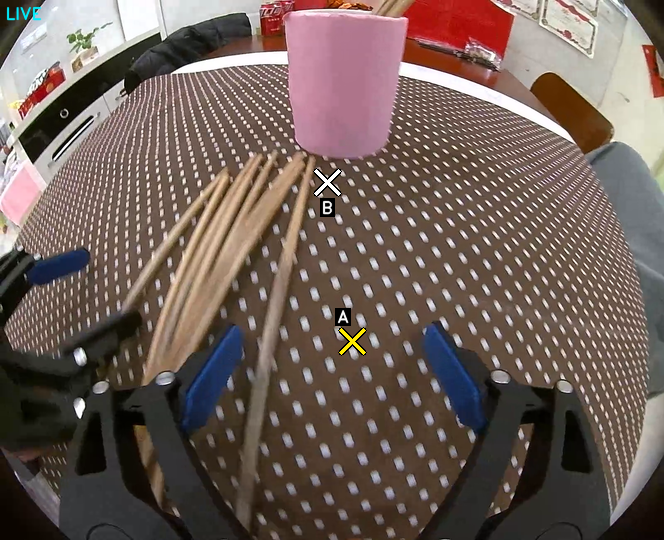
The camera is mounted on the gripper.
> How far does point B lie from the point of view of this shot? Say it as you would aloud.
seventeen centimetres
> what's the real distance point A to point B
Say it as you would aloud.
eleven centimetres
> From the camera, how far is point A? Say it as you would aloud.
twelve centimetres
